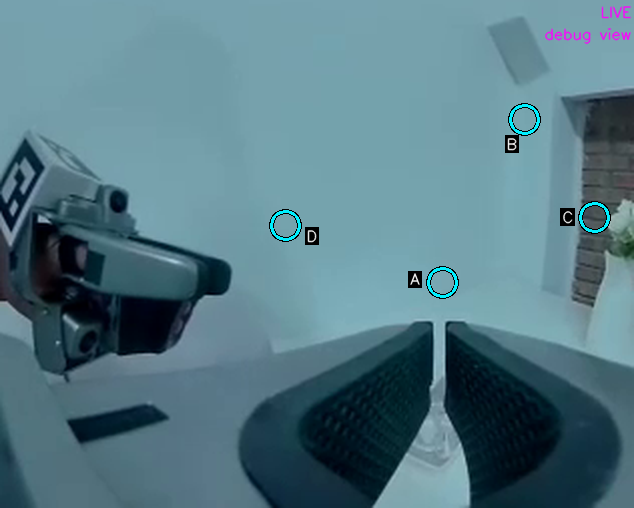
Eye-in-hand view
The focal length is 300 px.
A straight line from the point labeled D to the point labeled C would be 98.9 centimetres long.
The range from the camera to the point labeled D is 68.8 centimetres.
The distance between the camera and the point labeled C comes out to 74.2 centimetres.
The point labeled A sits 86.5 centimetres from the camera.
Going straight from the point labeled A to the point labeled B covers 60.9 centimetres.
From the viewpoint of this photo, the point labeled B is 75.3 centimetres away.
